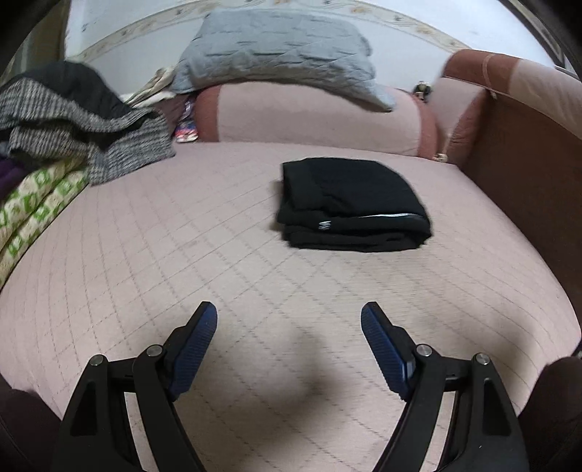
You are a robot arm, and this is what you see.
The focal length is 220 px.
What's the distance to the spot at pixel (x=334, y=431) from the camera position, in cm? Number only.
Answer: 11.6
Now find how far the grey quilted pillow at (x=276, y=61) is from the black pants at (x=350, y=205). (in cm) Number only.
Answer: 51.4
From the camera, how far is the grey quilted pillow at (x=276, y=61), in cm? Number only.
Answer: 46.2
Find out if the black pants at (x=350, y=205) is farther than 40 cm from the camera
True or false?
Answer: false
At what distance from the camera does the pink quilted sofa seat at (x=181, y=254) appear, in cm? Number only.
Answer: 24.1
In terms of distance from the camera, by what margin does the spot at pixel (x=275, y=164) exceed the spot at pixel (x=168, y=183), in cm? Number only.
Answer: 7.3
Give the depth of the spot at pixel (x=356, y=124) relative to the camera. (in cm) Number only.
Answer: 56.8
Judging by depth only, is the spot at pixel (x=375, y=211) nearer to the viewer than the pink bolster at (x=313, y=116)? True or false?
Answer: true
